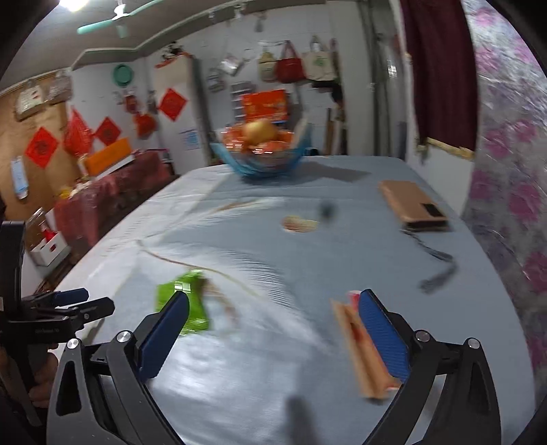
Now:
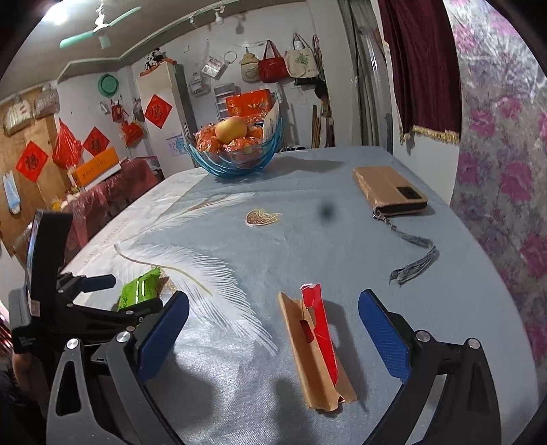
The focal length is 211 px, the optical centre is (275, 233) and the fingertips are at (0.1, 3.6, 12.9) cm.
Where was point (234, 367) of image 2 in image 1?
[290, 366]
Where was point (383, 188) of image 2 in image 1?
[410, 204]
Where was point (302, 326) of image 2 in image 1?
[353, 328]
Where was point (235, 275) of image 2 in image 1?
[282, 280]
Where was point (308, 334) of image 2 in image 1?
[359, 335]
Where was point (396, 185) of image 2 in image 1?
[420, 201]
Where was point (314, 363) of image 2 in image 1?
[367, 359]
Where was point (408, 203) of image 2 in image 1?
[432, 220]
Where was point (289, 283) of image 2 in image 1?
[335, 290]
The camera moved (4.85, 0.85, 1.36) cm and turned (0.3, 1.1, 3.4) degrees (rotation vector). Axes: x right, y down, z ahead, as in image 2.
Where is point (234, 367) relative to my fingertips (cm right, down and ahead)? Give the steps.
In image 1: (290, 366)
Lens distortion: too large to triangulate
Estimated depth ≈ 13.3 cm
Right of the camera ≈ -3.0 cm
Down from the camera ≈ 10.0 cm
Offset = (right, down, depth) - fingertips = (-3.0, 10.0, 13.3) - (0.1, 3.6, 12.9) = (-3.1, 6.4, 0.4) cm
Would the fingertips close on that exact spot? no
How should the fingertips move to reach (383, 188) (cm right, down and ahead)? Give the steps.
In image 1: (410, 204)
Lens distortion: too large to triangulate
Estimated depth ≈ 27.8 cm
Right of the camera ≈ 16.1 cm
Down from the camera ≈ -6.7 cm
Offset = (right, down, depth) - fingertips = (16.1, -6.7, 27.8) - (0.1, 3.6, 12.9) = (16.0, -10.3, 14.9) cm
Would the fingertips close on that exact spot? no
